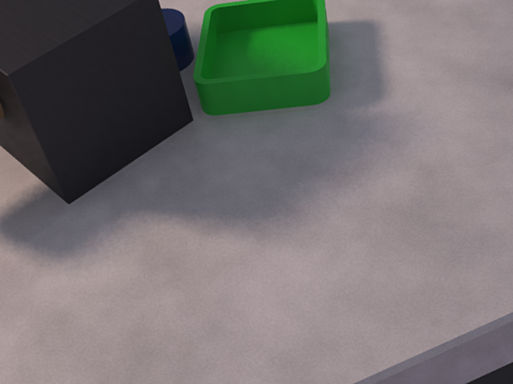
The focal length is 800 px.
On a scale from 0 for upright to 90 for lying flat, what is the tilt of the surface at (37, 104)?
0 degrees
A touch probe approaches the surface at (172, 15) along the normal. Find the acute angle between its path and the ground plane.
90 degrees
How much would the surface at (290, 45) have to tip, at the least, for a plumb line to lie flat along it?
90 degrees
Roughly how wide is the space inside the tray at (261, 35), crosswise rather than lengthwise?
2 inches
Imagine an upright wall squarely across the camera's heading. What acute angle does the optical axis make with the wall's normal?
43 degrees
